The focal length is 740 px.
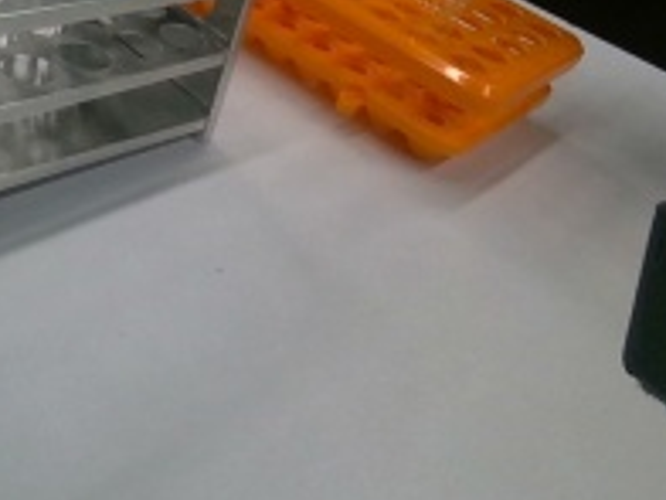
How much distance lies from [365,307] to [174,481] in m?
0.10

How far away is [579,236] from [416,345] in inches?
5.01

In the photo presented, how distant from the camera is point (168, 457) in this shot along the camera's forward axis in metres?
0.19

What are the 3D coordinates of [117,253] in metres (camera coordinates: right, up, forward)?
(-0.072, -0.001, 0.237)

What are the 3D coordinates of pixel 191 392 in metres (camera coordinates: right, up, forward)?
(-0.040, -0.041, 0.209)

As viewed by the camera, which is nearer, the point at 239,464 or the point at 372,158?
the point at 239,464

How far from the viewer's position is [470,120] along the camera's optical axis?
1.130ft

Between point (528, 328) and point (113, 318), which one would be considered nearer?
point (113, 318)

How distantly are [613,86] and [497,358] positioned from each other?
302 mm

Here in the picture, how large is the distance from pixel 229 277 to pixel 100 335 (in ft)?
0.17

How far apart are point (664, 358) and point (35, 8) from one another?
17.0 centimetres

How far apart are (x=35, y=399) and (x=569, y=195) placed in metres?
0.28

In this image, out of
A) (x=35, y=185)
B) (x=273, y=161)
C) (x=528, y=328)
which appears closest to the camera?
(x=35, y=185)

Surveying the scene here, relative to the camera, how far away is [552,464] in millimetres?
242

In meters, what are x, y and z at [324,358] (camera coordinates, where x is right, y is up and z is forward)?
(-0.004, -0.034, 0.239)

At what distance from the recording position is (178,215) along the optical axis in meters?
0.26

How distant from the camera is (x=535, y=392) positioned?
0.26 metres

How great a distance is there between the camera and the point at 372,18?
33.1 centimetres

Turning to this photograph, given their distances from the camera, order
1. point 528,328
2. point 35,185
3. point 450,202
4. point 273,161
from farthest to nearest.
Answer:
point 450,202 → point 273,161 → point 528,328 → point 35,185

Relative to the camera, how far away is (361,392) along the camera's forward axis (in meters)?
0.23

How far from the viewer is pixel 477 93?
31.4 centimetres

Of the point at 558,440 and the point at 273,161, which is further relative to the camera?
the point at 273,161

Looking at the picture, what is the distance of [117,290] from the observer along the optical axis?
0.738ft
